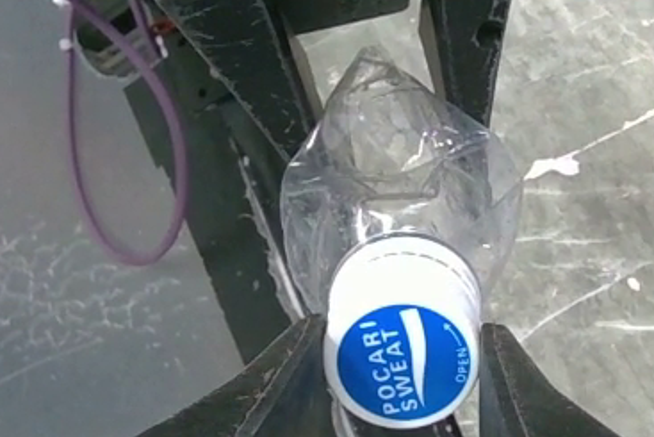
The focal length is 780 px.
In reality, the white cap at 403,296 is 2.7 cm wide.
